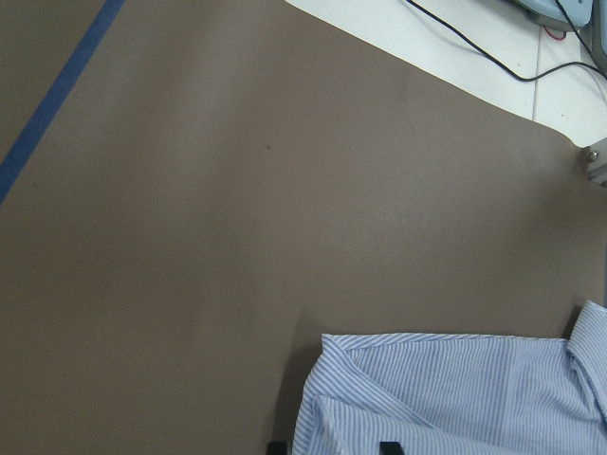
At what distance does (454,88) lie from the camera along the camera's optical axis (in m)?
0.34

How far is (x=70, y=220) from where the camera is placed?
22.7cm

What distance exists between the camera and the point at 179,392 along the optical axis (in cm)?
22.0

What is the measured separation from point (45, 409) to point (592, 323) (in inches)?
13.26

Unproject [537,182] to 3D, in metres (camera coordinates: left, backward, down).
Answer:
(-0.181, -0.343, -0.037)

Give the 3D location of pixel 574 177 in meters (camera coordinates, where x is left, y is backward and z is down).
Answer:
(-0.219, -0.356, -0.042)

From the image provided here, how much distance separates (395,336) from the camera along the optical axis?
0.868 ft

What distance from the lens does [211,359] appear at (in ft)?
0.75

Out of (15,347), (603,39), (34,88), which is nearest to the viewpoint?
(15,347)

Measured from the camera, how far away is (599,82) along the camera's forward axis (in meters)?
0.58

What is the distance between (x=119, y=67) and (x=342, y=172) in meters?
0.15

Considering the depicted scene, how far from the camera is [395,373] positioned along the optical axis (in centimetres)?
25.7

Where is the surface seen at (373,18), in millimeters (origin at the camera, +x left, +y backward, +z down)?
(-76, -486, -233)

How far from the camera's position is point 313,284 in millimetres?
259

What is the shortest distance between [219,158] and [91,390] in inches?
5.52

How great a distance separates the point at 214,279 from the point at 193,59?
0.463ft

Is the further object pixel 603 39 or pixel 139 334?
pixel 603 39

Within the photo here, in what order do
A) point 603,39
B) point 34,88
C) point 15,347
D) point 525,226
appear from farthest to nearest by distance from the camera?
point 603,39, point 525,226, point 34,88, point 15,347

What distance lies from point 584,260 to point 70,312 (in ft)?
1.15

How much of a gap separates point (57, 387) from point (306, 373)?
0.402 feet

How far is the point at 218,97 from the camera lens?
0.28 m

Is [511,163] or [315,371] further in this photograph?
[511,163]

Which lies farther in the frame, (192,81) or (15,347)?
(192,81)
